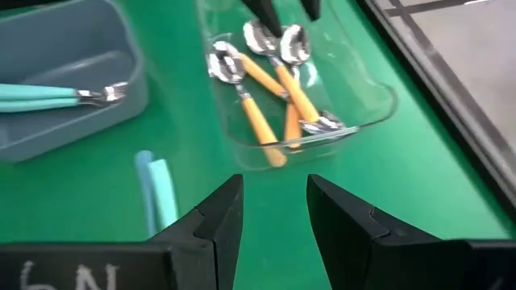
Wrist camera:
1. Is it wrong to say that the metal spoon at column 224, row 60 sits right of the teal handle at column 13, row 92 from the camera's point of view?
no
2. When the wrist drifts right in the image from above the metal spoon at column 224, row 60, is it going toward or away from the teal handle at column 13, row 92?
away from
